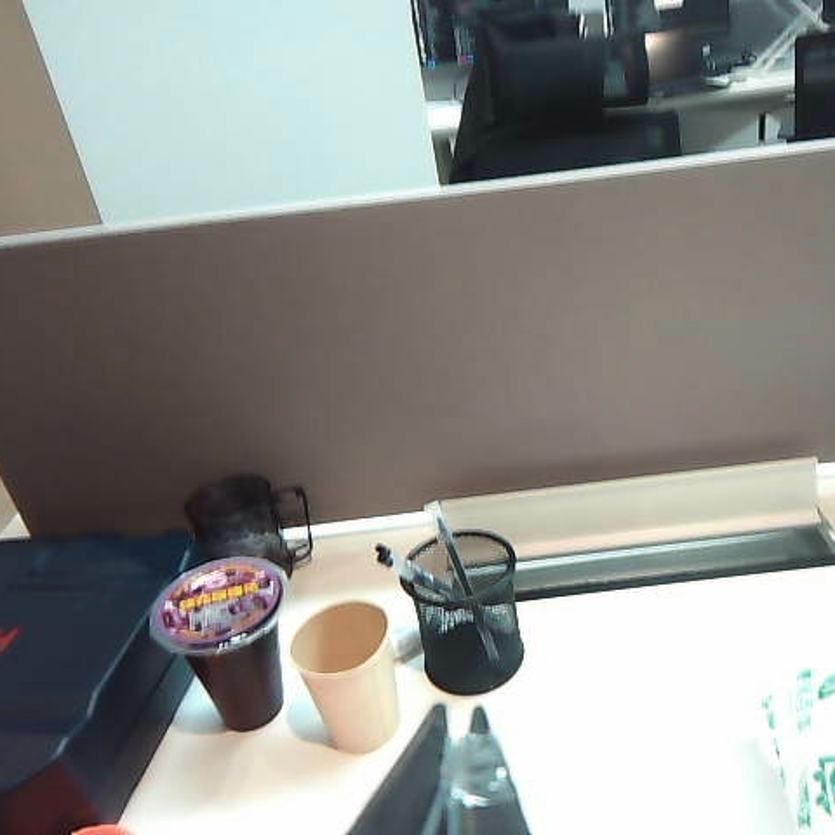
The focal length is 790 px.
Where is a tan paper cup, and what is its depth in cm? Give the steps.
Position in the image: (347, 675)
Edges: (324, 607), (387, 739)
Size in pixels = sqrt((387 - 324)**2 + (739 - 607)**2) = 146 px
Actual size ~ 10.8 cm
Depth = focal length * actual size / size in pixels = 790 * 10.8 / 146 = 58.4 cm
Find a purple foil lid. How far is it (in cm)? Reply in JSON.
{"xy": [227, 641], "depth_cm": 54.8}
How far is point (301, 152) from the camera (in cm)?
203.4
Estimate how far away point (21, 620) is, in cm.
62.2
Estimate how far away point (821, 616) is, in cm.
65.8
